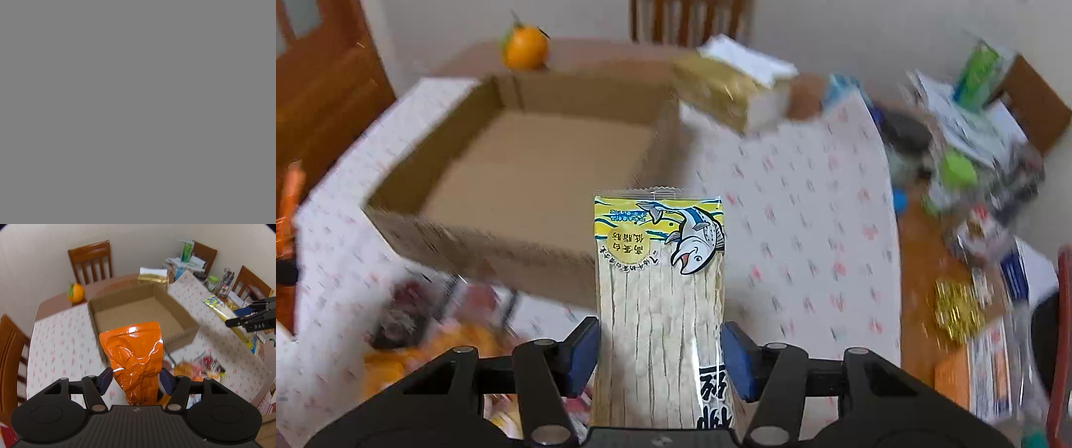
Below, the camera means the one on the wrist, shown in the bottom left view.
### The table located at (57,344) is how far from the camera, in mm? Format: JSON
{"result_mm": 367}

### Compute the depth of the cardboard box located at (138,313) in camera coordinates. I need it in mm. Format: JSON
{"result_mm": 428}

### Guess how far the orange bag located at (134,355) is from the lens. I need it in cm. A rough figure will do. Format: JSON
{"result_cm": 14}

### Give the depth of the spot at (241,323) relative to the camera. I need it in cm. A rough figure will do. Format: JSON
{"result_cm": 19}

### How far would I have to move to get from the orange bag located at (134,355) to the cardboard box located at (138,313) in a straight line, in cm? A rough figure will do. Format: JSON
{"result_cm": 31}

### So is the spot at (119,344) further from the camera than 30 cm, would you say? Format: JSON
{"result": false}

